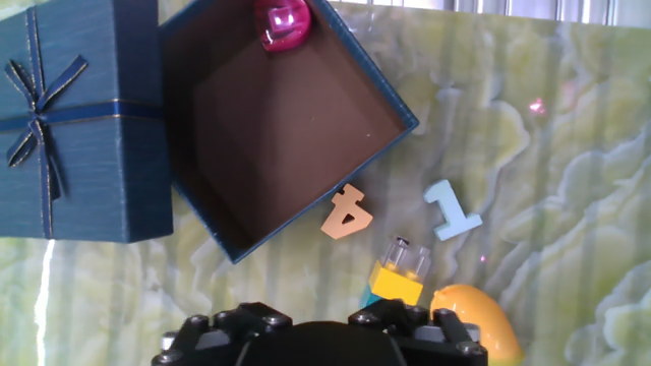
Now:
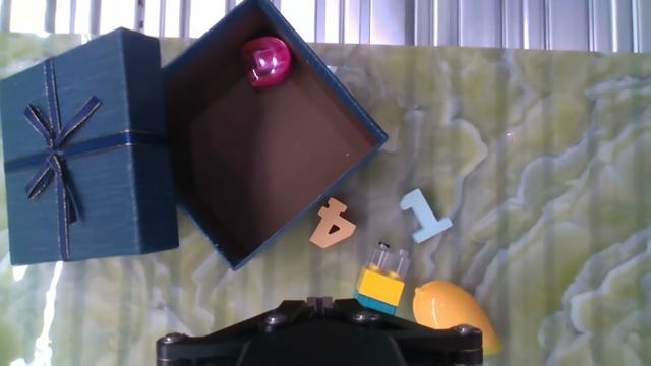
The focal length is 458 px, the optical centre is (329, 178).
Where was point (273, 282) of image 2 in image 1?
[277, 271]
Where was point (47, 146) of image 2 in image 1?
[29, 109]
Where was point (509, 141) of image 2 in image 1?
[555, 131]
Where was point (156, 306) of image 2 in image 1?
[150, 287]
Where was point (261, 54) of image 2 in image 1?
[277, 13]
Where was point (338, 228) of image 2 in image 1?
[352, 218]
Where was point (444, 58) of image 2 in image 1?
[488, 28]
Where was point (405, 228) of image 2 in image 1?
[427, 221]
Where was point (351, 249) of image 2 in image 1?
[365, 241]
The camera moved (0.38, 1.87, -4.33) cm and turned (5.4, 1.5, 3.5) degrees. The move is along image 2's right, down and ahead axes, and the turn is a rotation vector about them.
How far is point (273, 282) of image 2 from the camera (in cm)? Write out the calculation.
Match in image 1: (277, 271)
Lens distortion: small
Without the rotation = (277, 271) rotated by (-5.4, -1.5, -3.5) degrees = (271, 321)
Disparity in y = 321 − 282 = 39 px
Pixels from centre = 321 − 178 = 143 px
Depth = (focal length × move down − pixels from centre × move ahead) ÷ disparity = (458 × 1.87 − 143 × (-4.33)) ÷ 39 = (856.46 − (-619.19)) ÷ 39 = 1475.65 ÷ 39 = 37.8 cm
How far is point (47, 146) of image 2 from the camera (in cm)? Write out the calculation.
Match in image 1: (29, 109)
Lens distortion: small
Without the rotation = (29, 109) rotated by (-5.4, -1.5, -3.5) degrees = (12, 171)
Disparity in x = 12 − 47 = -35 px
Pixels from centre = 12 − 329 = -317 px
Depth = (focal length × move right − pixels from centre × move ahead) ÷ disparity = (458 × 0.38 − (-317) × (-4.33)) ÷ (-35) = (174.04 − 1372.61) ÷ (-35) = -1198.57 ÷ (-35) = 34.2 cm
